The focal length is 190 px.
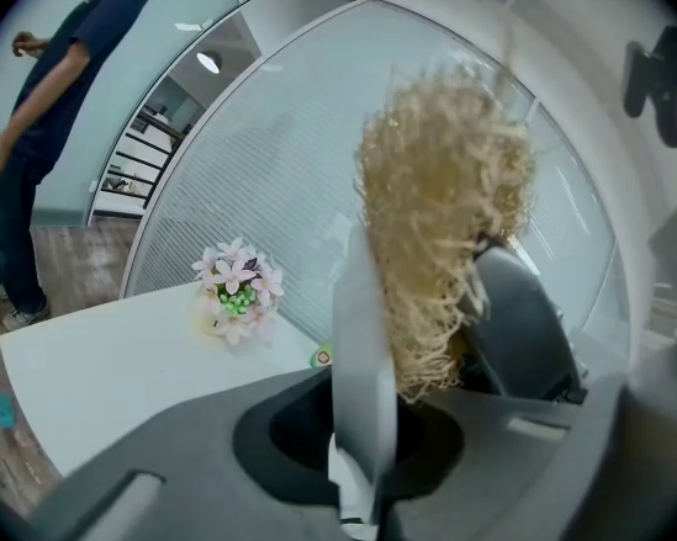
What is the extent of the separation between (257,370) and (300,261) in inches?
14.78

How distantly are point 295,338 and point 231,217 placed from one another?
1.620ft

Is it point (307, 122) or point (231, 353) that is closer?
point (231, 353)

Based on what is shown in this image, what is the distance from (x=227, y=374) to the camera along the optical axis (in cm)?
28.8

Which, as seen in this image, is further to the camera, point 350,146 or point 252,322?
point 350,146

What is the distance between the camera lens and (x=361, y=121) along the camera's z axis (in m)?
0.569

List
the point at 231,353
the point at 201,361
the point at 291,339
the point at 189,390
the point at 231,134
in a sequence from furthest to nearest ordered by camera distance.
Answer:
1. the point at 231,134
2. the point at 291,339
3. the point at 231,353
4. the point at 201,361
5. the point at 189,390

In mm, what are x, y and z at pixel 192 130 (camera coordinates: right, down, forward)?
(-642, -626, 586)

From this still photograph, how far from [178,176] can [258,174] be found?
16.37 inches

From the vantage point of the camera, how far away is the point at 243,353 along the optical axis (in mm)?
359

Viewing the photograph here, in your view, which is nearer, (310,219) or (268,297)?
(268,297)

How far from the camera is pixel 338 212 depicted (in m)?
0.610

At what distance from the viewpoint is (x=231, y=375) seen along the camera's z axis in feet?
0.955

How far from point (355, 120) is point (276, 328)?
758mm

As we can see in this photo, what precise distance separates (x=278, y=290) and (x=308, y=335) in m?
0.327

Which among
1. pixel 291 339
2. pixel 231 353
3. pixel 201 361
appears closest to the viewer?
pixel 201 361

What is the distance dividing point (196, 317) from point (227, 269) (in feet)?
0.450

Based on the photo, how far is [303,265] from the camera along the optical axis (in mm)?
632

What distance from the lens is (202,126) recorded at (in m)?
0.589

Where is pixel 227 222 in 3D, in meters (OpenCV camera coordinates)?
(-0.415, -0.182, 0.632)

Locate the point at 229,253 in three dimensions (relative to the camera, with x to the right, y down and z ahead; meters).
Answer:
(-0.202, -0.033, 0.319)

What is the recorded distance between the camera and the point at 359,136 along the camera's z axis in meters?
0.577

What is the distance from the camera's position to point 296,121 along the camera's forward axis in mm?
581
